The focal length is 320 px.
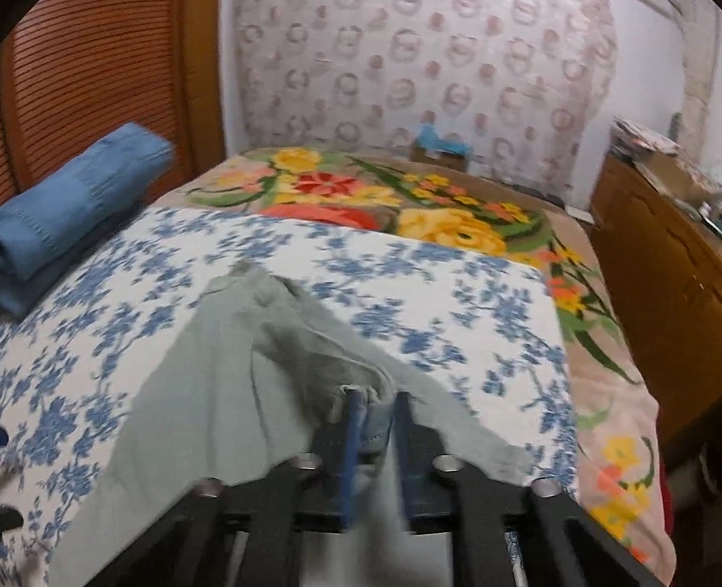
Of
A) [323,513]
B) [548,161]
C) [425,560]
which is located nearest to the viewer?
[323,513]

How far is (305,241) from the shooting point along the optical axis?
0.298 meters

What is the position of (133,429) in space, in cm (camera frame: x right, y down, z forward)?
(-13.0, 7.3, 13.5)

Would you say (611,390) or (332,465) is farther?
(611,390)

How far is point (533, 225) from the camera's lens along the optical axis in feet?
3.116

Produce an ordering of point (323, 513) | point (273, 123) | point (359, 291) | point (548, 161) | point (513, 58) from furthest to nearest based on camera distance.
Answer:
point (273, 123) > point (548, 161) > point (513, 58) > point (359, 291) > point (323, 513)

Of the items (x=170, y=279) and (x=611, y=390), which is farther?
(x=611, y=390)

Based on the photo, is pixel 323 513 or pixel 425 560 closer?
pixel 323 513

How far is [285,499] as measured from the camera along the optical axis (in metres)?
0.058

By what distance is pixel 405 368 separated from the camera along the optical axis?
0.644 ft

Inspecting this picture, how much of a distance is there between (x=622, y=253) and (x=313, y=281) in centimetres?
165.9

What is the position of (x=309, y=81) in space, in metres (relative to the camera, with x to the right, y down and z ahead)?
(-0.323, -1.310, 1.653)

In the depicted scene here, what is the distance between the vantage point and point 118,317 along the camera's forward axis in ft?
0.721

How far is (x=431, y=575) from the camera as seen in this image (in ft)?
0.323

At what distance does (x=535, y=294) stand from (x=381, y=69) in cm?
181.1

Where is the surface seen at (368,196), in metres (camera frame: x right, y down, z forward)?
(0.022, -0.312, 1.004)

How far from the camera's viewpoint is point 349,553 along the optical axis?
110 millimetres

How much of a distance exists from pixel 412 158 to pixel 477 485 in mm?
1847

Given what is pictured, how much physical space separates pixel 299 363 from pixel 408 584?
0.442 ft

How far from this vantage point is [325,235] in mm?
306

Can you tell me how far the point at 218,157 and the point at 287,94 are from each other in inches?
25.03

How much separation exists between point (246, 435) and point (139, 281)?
201 millimetres

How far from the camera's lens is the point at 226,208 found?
902mm
